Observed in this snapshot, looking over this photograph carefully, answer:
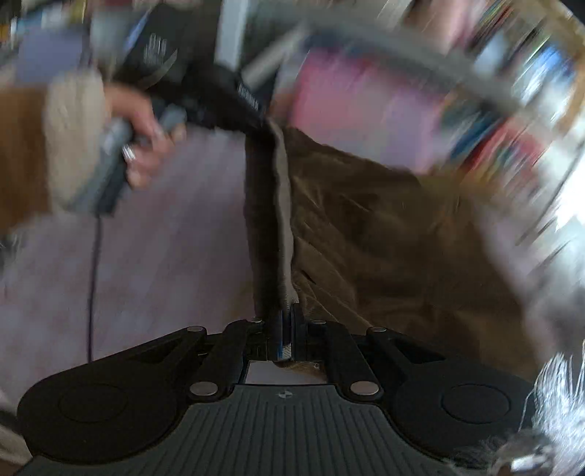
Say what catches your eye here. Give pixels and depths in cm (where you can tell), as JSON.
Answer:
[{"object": "worktop", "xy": [175, 256], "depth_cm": 35.0}, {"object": "garment", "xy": [384, 234]}]

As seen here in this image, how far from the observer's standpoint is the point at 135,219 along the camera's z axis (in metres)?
0.384

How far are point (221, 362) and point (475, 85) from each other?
2.031ft

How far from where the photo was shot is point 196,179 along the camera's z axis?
49.4 cm

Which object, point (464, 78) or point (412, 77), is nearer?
point (464, 78)

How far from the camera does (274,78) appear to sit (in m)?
0.456

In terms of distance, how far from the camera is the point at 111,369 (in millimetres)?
56

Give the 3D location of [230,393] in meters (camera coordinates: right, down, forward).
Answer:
(-0.012, 0.035, 0.056)

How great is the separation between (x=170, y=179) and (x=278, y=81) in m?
0.277

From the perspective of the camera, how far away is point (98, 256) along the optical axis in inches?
12.48

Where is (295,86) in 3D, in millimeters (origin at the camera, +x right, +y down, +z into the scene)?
(24, -307, 474)

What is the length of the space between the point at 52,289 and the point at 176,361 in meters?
0.335

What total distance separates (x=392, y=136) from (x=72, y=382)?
0.601 m

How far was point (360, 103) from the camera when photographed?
490 mm

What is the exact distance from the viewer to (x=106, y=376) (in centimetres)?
5.3

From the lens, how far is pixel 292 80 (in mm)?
459

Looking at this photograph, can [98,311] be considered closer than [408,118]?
Yes

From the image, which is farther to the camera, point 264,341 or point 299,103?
point 299,103
